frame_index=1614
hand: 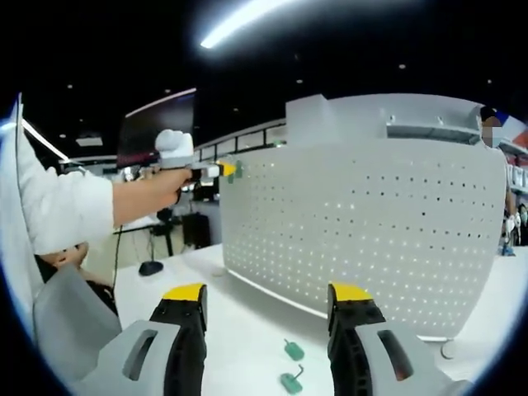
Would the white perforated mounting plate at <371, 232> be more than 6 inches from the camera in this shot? Yes
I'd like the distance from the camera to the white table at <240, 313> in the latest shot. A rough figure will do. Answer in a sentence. From the lens, the white table at <240, 313> in the latest shot is about 13 inches away.
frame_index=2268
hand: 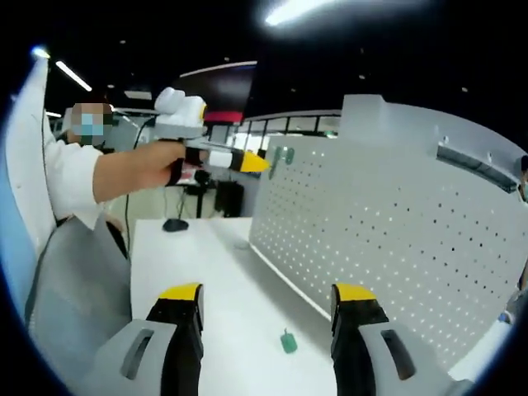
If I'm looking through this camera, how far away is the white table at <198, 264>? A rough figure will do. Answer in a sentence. The distance from the camera to the white table at <198, 264> is 17 inches.
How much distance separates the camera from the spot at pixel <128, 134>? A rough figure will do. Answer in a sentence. By my estimate, the spot at pixel <128, 134> is 162 inches from the camera.
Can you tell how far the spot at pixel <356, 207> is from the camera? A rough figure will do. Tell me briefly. The depth of the spot at pixel <356, 207> is 11 inches.
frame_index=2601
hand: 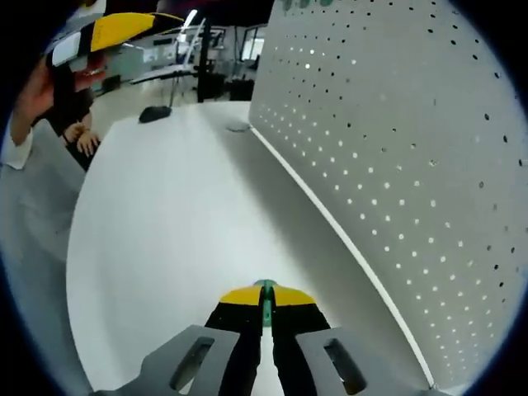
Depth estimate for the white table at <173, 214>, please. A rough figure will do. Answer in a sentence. The scene depth at the white table at <173, 214> is 8 inches.
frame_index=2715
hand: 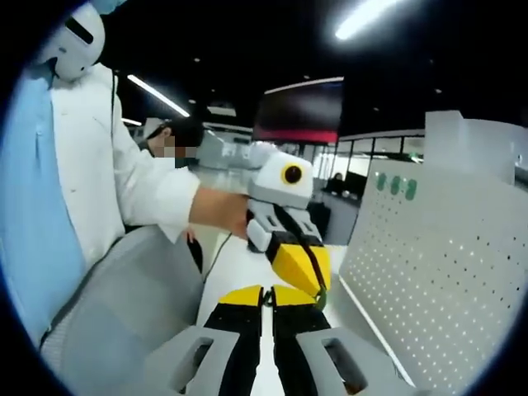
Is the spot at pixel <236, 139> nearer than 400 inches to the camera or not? Yes
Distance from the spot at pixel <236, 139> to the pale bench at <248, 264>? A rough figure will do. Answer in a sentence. The pale bench at <248, 264> and the spot at pixel <236, 139> sit about 241 inches from each other.
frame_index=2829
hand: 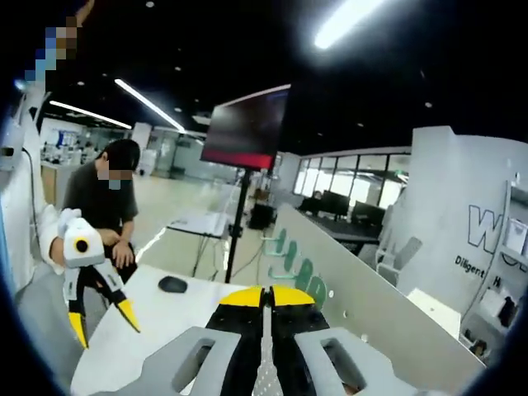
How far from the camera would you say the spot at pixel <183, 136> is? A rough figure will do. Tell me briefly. The spot at pixel <183, 136> sits 195 inches from the camera.
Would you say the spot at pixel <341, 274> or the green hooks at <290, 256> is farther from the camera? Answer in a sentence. For the spot at pixel <341, 274> versus the green hooks at <290, 256>, the deeper object is the green hooks at <290, 256>.
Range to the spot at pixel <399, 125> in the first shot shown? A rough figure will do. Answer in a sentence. The range from the camera to the spot at pixel <399, 125> in the first shot shown is 57 inches.
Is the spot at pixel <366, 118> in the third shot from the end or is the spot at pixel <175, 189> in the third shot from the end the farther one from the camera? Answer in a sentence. Comparing the spot at pixel <366, 118> in the third shot from the end with the spot at pixel <175, 189> in the third shot from the end, the object at greater depth is the spot at pixel <175, 189> in the third shot from the end.
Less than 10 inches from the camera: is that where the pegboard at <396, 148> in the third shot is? Yes
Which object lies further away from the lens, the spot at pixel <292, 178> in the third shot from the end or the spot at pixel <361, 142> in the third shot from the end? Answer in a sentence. Of the spot at pixel <292, 178> in the third shot from the end and the spot at pixel <361, 142> in the third shot from the end, the one sitting further away is the spot at pixel <292, 178> in the third shot from the end.
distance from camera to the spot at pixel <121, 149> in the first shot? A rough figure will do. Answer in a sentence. The estimated depth of the spot at pixel <121, 149> in the first shot from the camera is 28 inches.
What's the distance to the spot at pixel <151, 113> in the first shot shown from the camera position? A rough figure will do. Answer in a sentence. The camera sees the spot at pixel <151, 113> in the first shot shown at a depth of 27 inches.
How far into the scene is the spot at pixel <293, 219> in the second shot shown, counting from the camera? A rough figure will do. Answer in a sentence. The spot at pixel <293, 219> in the second shot shown appears at a camera distance of 17 inches.
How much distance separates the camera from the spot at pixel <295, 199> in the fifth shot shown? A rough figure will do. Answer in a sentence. Along the camera's viewing axis, the spot at pixel <295, 199> in the fifth shot shown is 193 inches out.
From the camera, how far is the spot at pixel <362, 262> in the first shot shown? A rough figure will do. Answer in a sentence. In camera coordinates, the spot at pixel <362, 262> in the first shot shown has a depth of 10 inches.
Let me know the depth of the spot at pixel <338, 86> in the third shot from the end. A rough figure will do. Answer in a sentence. The estimated depth of the spot at pixel <338, 86> in the third shot from the end from the camera is 6 inches.
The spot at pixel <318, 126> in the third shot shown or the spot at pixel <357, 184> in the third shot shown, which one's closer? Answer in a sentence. Comparing how far the spot at pixel <357, 184> in the third shot shown and the spot at pixel <318, 126> in the third shot shown are from the camera, the nearer is the spot at pixel <357, 184> in the third shot shown.
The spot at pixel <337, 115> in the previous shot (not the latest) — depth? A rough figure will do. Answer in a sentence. Looking through the camera, the spot at pixel <337, 115> in the previous shot (not the latest) is about 24 inches away.
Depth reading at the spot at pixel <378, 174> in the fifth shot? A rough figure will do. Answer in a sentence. The estimated depth of the spot at pixel <378, 174> in the fifth shot from the camera is 132 inches.
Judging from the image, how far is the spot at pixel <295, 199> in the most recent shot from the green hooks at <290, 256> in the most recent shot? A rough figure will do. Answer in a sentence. The 3D distance between the spot at pixel <295, 199> in the most recent shot and the green hooks at <290, 256> in the most recent shot comes to 187 inches.
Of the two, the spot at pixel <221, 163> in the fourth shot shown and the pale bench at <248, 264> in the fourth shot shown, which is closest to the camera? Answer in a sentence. Comparing how far the spot at pixel <221, 163> in the fourth shot shown and the pale bench at <248, 264> in the fourth shot shown are from the camera, the nearer is the pale bench at <248, 264> in the fourth shot shown.
